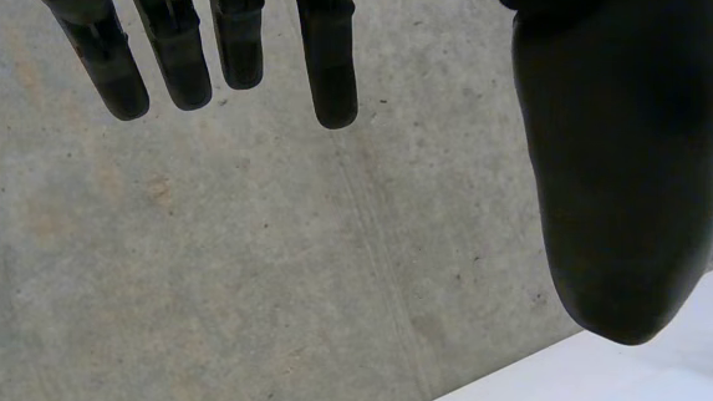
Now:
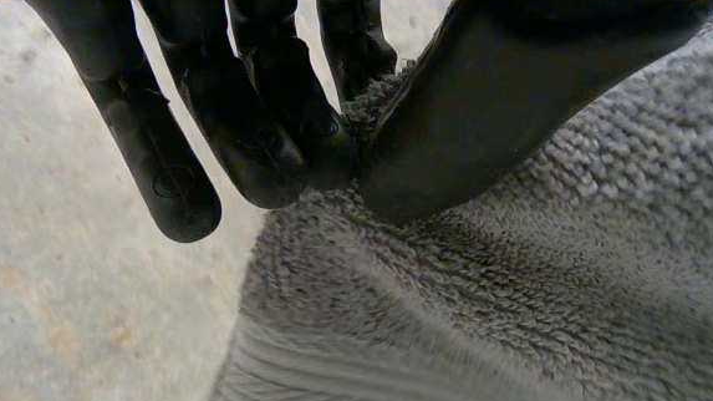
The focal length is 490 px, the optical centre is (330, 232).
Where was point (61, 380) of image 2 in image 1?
[103, 218]
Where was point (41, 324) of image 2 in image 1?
[93, 165]
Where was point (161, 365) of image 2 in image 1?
[190, 227]
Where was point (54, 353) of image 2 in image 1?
[100, 193]
